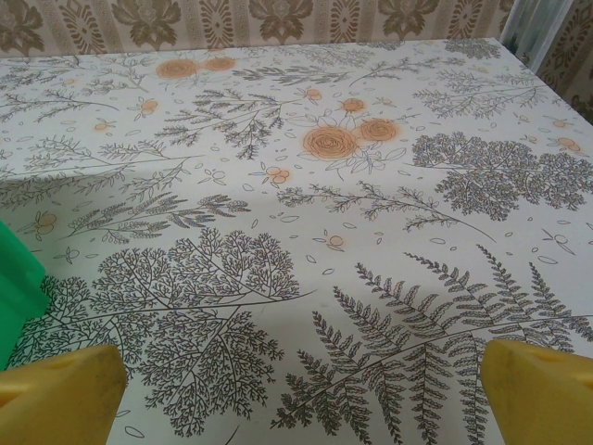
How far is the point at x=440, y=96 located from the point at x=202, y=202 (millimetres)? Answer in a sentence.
They're about 226 millimetres apart.
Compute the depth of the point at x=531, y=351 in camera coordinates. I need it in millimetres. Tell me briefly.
Close to 81 millimetres.
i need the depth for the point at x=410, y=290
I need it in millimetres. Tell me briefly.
Looks like 188 millimetres.
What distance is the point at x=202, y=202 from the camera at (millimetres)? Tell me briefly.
Somewhere near 229 millimetres.
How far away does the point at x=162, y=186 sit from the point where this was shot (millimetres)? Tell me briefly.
About 238 millimetres.
